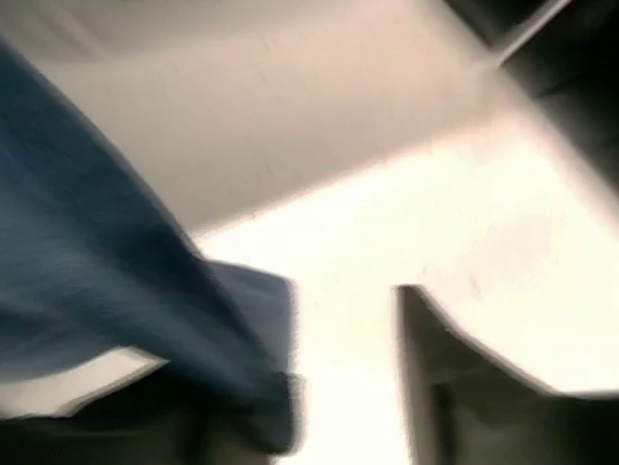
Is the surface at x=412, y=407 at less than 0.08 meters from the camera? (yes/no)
no
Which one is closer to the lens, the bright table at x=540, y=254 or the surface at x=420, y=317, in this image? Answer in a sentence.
Of the bright table at x=540, y=254 and the surface at x=420, y=317, nearest the camera position is the surface at x=420, y=317.
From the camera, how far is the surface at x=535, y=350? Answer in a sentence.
The surface at x=535, y=350 lies at roughly 0.340 meters from the camera.
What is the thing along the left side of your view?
It looks like a piece of dark blue fabric, blurred by motion.
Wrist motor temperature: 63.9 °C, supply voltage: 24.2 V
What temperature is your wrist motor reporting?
My wrist motor is reporting 63.9 °C.
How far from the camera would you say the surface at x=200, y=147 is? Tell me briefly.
The surface at x=200, y=147 sits 0.290 meters from the camera.
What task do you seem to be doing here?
Handling a piece of cloth
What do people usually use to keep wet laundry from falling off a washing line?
Clothes pegs
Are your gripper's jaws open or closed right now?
They look open
